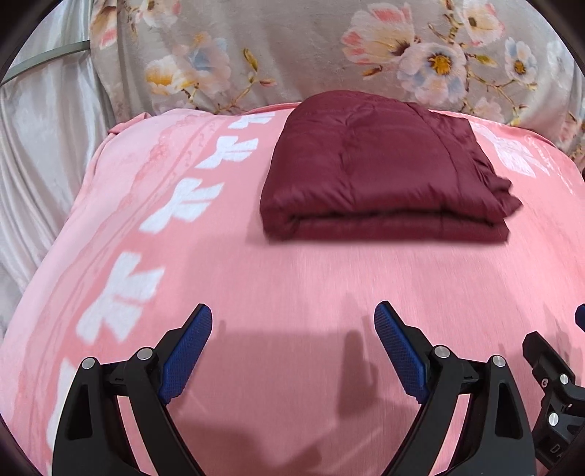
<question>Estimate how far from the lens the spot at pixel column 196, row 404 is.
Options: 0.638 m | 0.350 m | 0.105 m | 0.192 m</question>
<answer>0.105 m</answer>
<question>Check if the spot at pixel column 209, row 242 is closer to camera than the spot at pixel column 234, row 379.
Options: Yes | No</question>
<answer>No</answer>
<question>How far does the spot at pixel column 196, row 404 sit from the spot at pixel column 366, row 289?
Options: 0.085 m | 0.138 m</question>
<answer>0.138 m</answer>
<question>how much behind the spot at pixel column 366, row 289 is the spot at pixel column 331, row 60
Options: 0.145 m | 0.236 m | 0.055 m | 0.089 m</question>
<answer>0.236 m</answer>
